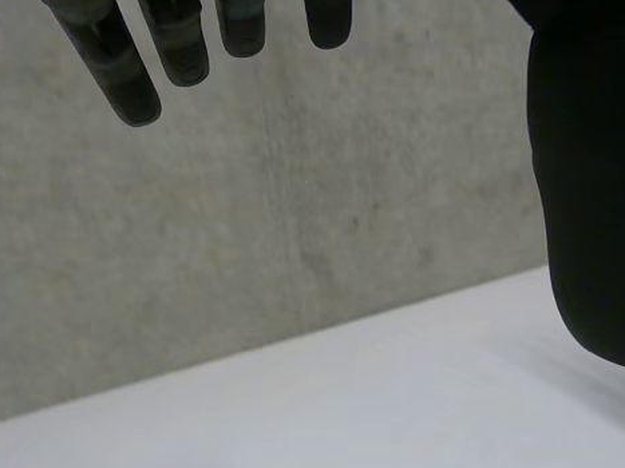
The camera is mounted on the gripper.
Query: Tell me the distance from the viewpoint to point [479, 117]. Give it in millimeters.
Result: I'd estimate 806 mm.
Query: Would you say point [581, 441] lies more than 200 mm from where the camera is?
Result: yes
Query: For point [262, 368] and point [147, 447], whose distance to the camera is larger?
Result: I think point [262, 368].
Query: Estimate how far from the lens point [320, 252] is. Give it in millimeters.
Result: It's roughly 761 mm from the lens.
Query: From the camera, how far is point [406, 268], in millimeters?
Result: It's about 811 mm away.
Query: Point [478, 12] — depth, in millimeters?
Result: Estimated at 774 mm.
Query: Not the pixel distance, the real one: how far is point [478, 12] from point [320, 252], in millimeters?
Result: Roughly 428 mm in a straight line.
Query: From point [147, 447], how far is point [406, 268], in millimeters?
Result: Roughly 441 mm in a straight line.
